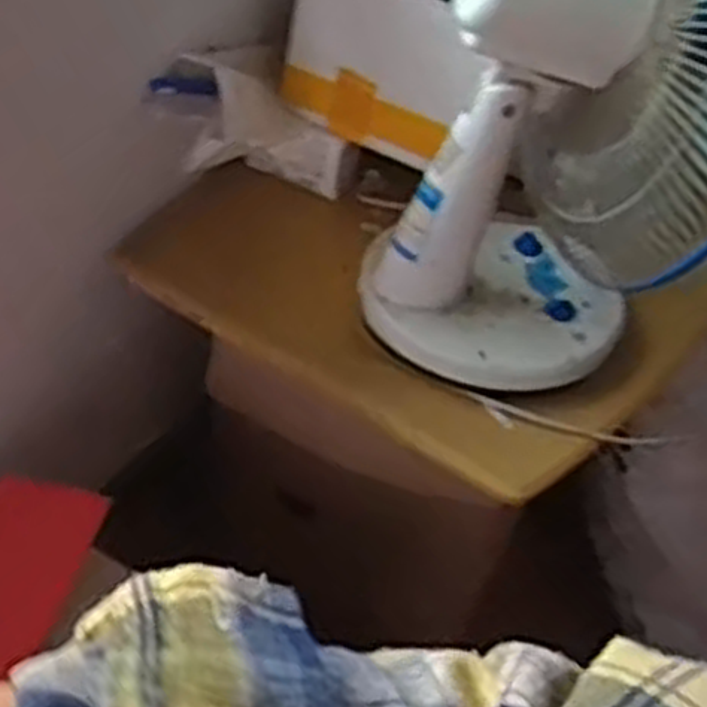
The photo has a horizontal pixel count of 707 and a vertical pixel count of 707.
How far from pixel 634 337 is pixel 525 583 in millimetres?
571

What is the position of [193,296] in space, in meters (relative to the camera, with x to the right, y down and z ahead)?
(-0.170, -0.061, 1.163)

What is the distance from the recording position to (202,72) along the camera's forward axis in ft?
3.671

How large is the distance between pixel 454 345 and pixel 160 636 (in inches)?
31.44

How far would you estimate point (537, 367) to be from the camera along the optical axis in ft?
3.558

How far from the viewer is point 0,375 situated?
4.353 ft

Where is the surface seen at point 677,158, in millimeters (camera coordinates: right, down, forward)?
(234, -145, 856)

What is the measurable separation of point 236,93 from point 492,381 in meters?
0.387

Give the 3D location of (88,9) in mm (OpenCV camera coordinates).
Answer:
(-293, -384, 1184)

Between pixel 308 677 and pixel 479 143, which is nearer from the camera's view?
pixel 308 677

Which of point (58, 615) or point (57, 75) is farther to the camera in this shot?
point (57, 75)

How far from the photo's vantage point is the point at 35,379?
134.1 cm

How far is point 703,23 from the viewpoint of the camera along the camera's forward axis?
81.3 cm

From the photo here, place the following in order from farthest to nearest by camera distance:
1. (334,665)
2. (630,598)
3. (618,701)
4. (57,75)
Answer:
(630,598) > (57,75) > (334,665) > (618,701)

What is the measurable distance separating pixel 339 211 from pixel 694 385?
429 mm

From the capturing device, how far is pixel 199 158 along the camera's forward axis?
1107mm

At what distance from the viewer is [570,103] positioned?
3.217 ft

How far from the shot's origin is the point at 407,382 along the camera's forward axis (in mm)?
1079

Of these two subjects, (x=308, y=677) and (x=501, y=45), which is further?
(x=501, y=45)

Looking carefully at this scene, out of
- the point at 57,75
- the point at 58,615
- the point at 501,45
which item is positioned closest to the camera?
the point at 501,45

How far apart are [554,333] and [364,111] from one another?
32.0cm

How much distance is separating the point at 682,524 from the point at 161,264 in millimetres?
787

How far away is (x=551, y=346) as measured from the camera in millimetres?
1100
